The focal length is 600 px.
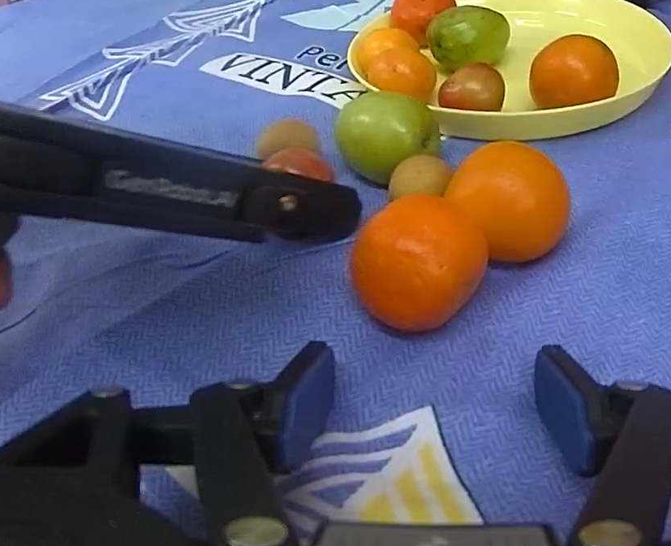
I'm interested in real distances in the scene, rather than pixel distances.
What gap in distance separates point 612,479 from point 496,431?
0.277 feet

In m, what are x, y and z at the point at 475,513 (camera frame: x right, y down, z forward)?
(0.031, 0.056, 0.130)

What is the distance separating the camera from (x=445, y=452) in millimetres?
146

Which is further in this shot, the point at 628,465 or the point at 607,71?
the point at 607,71

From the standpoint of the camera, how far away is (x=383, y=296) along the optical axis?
0.17m

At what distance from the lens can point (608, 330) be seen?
0.17m

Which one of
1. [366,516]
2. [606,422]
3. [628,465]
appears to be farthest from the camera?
[366,516]

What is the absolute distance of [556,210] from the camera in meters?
0.18

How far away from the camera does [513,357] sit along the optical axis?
16.8 centimetres

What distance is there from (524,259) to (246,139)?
15.5 cm

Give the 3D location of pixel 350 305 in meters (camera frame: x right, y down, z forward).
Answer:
(0.005, 0.010, 0.194)

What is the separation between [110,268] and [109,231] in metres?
0.03

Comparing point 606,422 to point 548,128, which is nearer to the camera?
point 606,422

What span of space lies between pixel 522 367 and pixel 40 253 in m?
0.19

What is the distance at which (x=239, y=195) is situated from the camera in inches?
6.67

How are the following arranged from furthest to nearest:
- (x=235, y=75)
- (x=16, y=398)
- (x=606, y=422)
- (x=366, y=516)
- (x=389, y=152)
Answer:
(x=235, y=75)
(x=389, y=152)
(x=16, y=398)
(x=366, y=516)
(x=606, y=422)

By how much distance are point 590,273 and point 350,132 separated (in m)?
0.11

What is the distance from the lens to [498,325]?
17.9cm

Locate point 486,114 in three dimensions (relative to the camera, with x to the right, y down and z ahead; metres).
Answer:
(0.065, -0.068, 0.250)

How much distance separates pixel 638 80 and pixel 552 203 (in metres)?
0.15

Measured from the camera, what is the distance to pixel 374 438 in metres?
0.15

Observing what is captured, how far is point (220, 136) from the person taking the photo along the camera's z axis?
0.29 m

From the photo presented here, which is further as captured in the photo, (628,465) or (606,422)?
(606,422)
